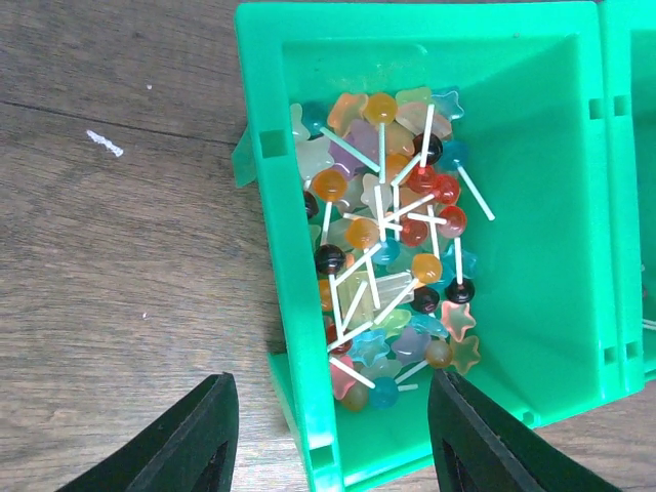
the green bin seen at x=533, y=204 z-depth: 16.1 cm.
depth order the point at x=67, y=178 vs the point at x=510, y=300 - farther: The point at x=510, y=300.
depth reading for the point at x=340, y=418: 18.3 cm.
the point at x=215, y=273 distance from lens: 17.8 cm.
the point at x=215, y=273 to the green bin seen at x=533, y=204 straight line: 13.7 cm.
Euclidean the point at x=583, y=28–the point at x=638, y=127: 13.9 cm.
